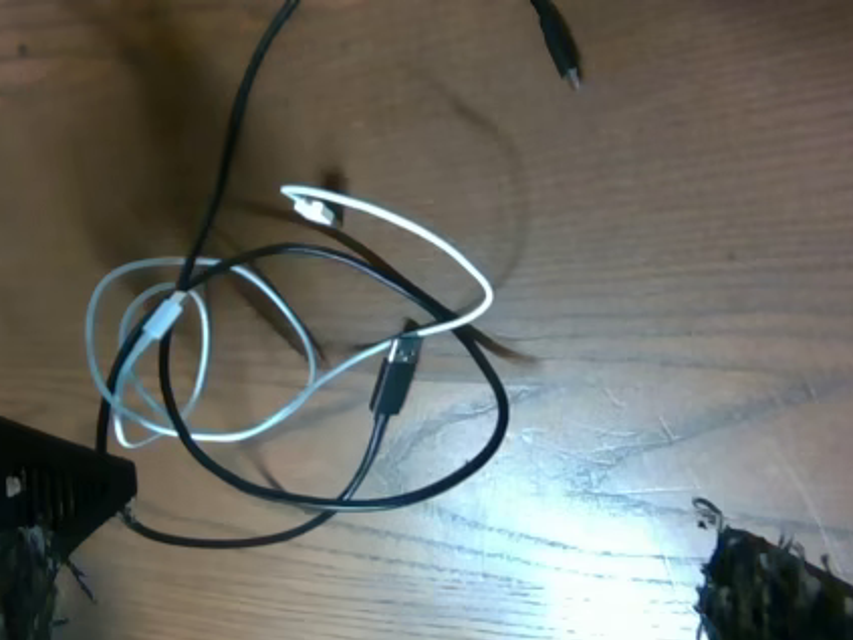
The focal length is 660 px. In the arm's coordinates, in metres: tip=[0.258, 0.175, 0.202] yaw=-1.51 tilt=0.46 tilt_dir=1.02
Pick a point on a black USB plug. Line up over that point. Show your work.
Black USB plug: pixel (398, 366)
Where the gripper would land: (545, 365)
Gap right in the picture ≈ -0.068 m
Gap up in the picture ≈ -0.006 m
Picture right, in the arm's axes = (cos(yaw), sin(yaw)) = (cos(-1.51), sin(-1.51)) = (0.061, -0.998)
Picture up, in the arm's axes = (-sin(yaw), cos(yaw)) = (0.998, 0.061)
Move = gap right * picture right + gap up * picture up = -0.068 * (0.061, -0.998) + (-0.006) * (0.998, 0.061) = (-0.010, 0.067) m
Goal = tip + move = (0.258, 0.175) + (-0.010, 0.067) = (0.248, 0.242) m
Length of the move = sqrt((-0.010)^2 + 0.067^2) = 0.068 m
Already lined up (within 0.02 m)? 0.068 >= 0.02, so no
